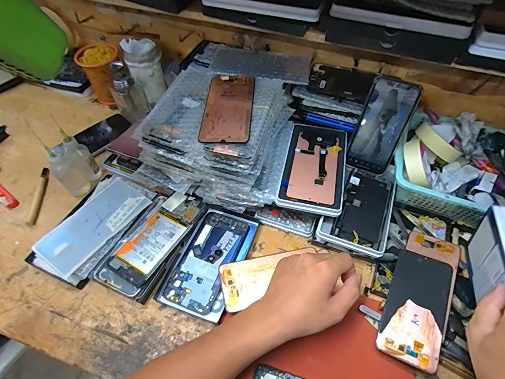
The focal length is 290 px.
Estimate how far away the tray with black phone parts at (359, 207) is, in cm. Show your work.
Edge pixels: (374, 176), (348, 251)
True size across the view: about 12.9 cm
Apparent size = sqrt((374 - 348)^2 + (251 - 176)^2) = 79 px
Distance from the camera = focal length * true size / apparent size = 290 * 12.9 / 79 = 47.4 cm
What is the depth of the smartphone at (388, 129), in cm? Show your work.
Edge pixels: (400, 80), (363, 170)
True size across the view: about 16.1 cm
Apparent size = sqrt((400 - 363)^2 + (170 - 80)^2) = 97 px
Distance from the camera = focal length * true size / apparent size = 290 * 16.1 / 97 = 48.1 cm
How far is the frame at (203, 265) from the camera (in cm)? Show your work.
Edge pixels: (227, 213), (186, 312)
True size across the view: about 16.7 cm
Apparent size = sqrt((227 - 186)^2 + (312 - 213)^2) = 107 px
Distance from the camera = focal length * true size / apparent size = 290 * 16.7 / 107 = 45.3 cm
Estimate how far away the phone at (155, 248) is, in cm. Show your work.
Edge pixels: (184, 195), (119, 293)
True size across the view: about 18.2 cm
Apparent size = sqrt((184 - 119)^2 + (293 - 195)^2) = 118 px
Distance from the camera = focal length * true size / apparent size = 290 * 18.2 / 118 = 44.7 cm
